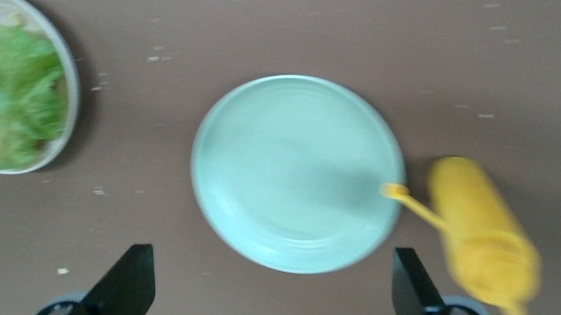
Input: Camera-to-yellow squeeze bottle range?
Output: ~24 centimetres
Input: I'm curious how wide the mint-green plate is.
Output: ~18 centimetres
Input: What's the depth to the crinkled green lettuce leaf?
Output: ~42 centimetres
